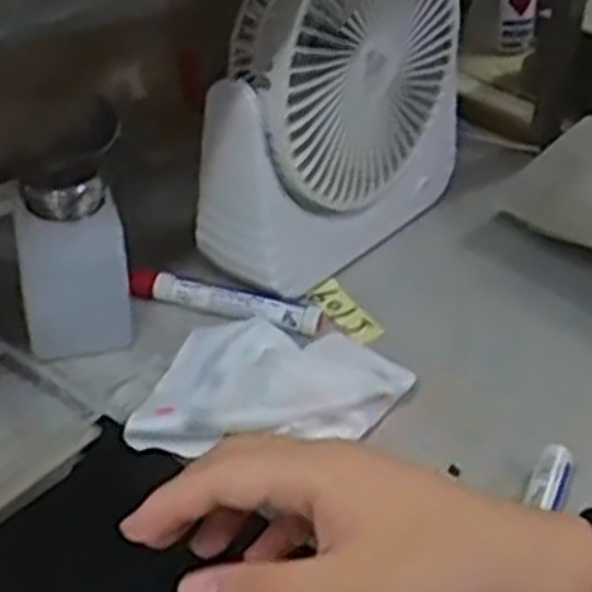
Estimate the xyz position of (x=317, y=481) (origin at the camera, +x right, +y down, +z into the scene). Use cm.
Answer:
(0.7, 6.4, 35.2)

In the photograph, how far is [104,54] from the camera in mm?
783

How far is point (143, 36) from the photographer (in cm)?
79.9

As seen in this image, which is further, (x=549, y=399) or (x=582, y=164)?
(x=582, y=164)

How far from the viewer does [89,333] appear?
1.785 feet

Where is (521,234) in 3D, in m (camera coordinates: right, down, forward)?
(0.145, -0.040, 0.642)

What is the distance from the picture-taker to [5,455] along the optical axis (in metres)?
0.48

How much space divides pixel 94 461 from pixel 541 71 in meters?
0.49

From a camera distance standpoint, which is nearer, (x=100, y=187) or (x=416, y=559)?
(x=416, y=559)

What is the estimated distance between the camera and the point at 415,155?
637 mm

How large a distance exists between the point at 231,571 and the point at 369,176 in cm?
30.9

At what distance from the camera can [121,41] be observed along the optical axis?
2.594 feet

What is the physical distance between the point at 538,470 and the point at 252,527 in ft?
0.49

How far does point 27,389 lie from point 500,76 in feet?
1.95

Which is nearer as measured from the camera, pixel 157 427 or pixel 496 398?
pixel 157 427

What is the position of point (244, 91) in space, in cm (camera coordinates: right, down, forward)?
(-2.6, -10.5, 51.7)

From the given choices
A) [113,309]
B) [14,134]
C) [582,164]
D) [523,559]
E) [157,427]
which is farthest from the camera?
[14,134]

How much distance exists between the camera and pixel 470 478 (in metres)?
0.49

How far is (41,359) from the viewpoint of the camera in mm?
543

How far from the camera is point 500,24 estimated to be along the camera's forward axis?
0.91m

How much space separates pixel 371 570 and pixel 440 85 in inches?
14.69

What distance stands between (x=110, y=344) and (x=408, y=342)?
0.558 ft

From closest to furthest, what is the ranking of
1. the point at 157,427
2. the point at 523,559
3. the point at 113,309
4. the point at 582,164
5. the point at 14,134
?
1. the point at 523,559
2. the point at 157,427
3. the point at 113,309
4. the point at 582,164
5. the point at 14,134
